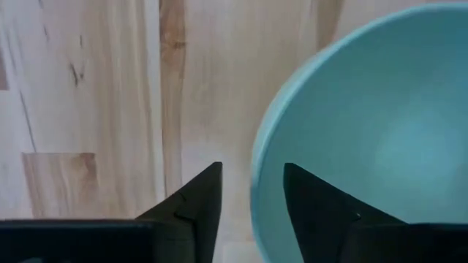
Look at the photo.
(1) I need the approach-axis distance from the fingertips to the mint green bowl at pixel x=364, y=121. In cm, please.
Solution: ~5.6 cm.
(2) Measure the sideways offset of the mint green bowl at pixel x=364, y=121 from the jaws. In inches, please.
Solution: 3.0 in right.
